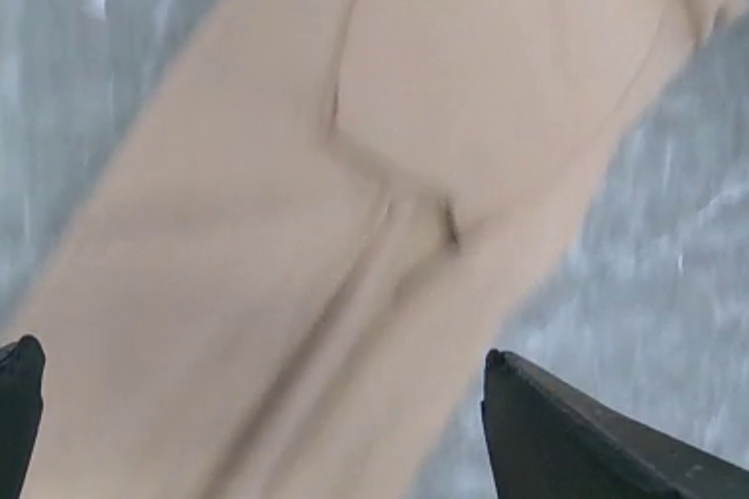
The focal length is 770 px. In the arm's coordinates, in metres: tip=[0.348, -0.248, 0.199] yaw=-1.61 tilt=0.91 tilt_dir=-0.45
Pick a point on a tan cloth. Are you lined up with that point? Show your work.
Tan cloth: pixel (368, 154)
Where the gripper would land, going straight down: (75, 285)
Gap right in the picture ≈ 0.135 m
Gap up in the picture ≈ 0.058 m
Picture right, in the arm's axes = (cos(yaw), sin(yaw)) = (cos(-1.61), sin(-1.61)) = (-0.039, -0.999)
Picture up, in the arm's axes = (-sin(yaw), cos(yaw)) = (0.999, -0.039)
Move = gap right * picture right + gap up * picture up = 0.135 * (-0.039, -0.999) + 0.058 * (0.999, -0.039) = (0.053, -0.137) m
Target = tip + move = (0.348, -0.248) + (0.053, -0.137) = (0.401, -0.385) m
Length of the move = sqrt(0.053^2 + (-0.137)^2) = 0.147 m
Lined up (within 0.02 m)? 0.147 >= 0.02, so no
